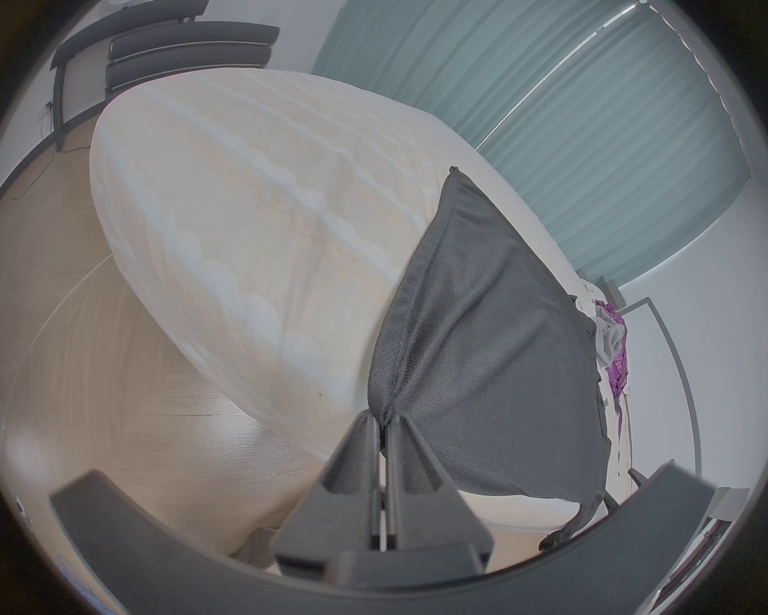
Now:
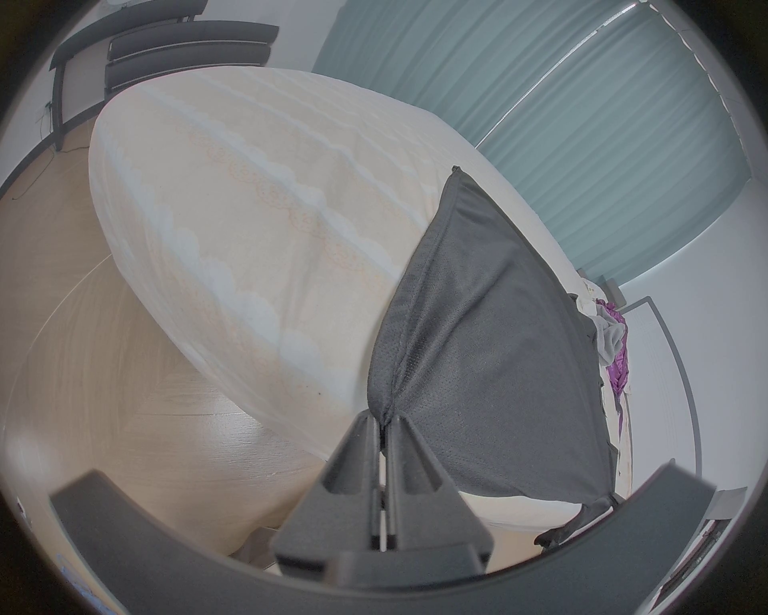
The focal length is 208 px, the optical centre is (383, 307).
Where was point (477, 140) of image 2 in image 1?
[478, 142]
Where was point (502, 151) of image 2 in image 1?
[502, 152]
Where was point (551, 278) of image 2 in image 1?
[550, 279]
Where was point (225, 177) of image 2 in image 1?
[227, 180]
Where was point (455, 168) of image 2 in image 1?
[453, 169]
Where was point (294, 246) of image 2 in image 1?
[295, 249]
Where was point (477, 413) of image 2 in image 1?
[475, 413]
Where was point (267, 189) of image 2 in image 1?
[269, 193]
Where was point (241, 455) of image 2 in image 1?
[241, 455]
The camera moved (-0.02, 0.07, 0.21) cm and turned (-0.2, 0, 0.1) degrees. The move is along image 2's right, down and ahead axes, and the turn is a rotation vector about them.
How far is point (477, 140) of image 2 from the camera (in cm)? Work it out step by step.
Match in image 1: (478, 142)
Lens distortion: too large to triangulate
Depth ≈ 114.2 cm
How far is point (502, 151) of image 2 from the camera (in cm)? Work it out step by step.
Match in image 1: (502, 152)
Lens distortion: too large to triangulate
Depth ≈ 111.6 cm
